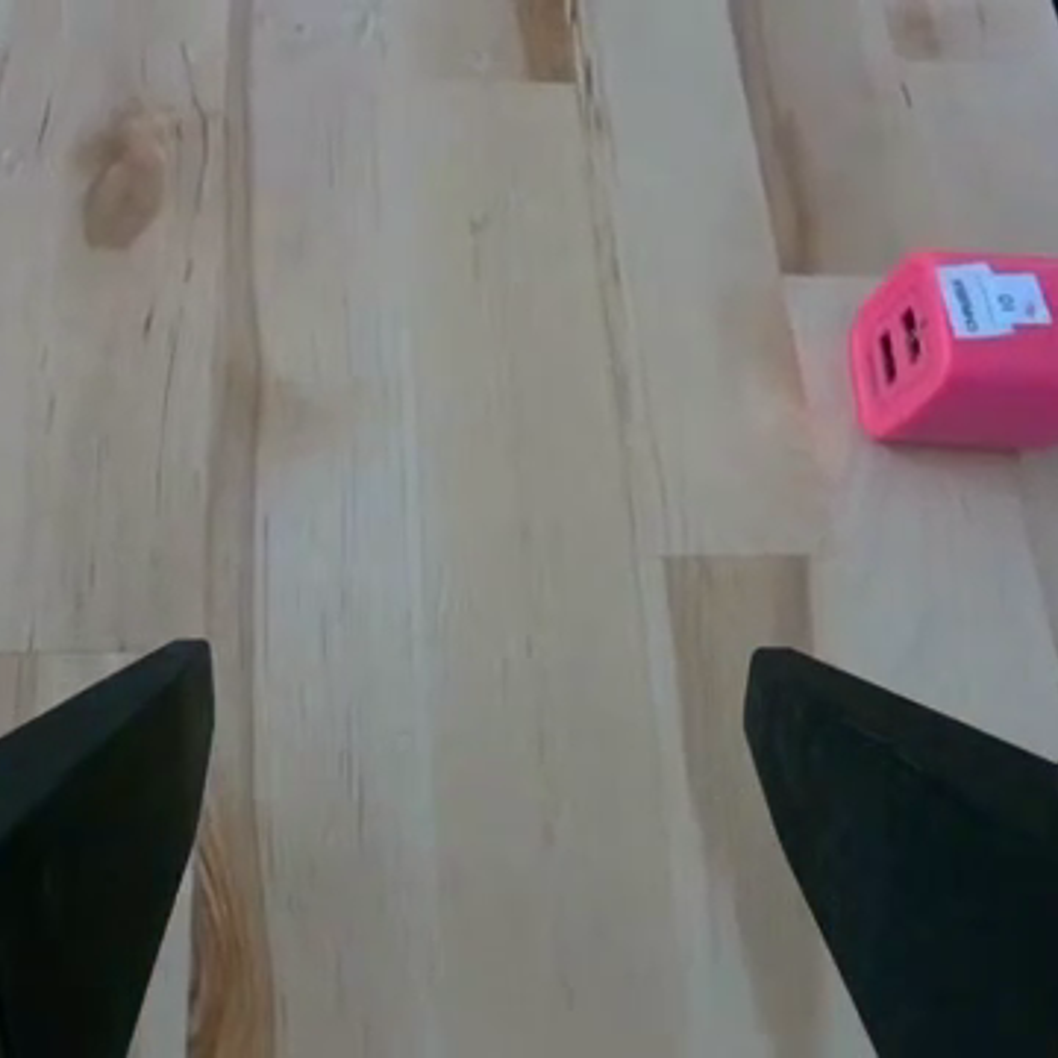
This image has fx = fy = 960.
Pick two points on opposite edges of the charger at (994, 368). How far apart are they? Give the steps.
Physical size ≈ 4.1 cm
Opposite edges: (994, 257), (994, 451)
Size in pixels = 451 − 257 = 194 px
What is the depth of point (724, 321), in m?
0.221
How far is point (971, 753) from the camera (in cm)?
7.7
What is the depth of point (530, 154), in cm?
23.5
